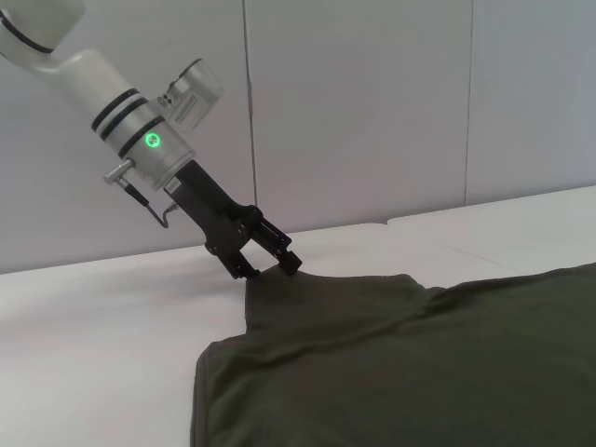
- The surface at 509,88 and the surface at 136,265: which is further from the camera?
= surface at 509,88
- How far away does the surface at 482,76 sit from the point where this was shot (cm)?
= 98.4
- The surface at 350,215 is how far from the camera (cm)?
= 93.6
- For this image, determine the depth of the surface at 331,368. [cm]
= 44.5
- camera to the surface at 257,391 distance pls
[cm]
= 42.6
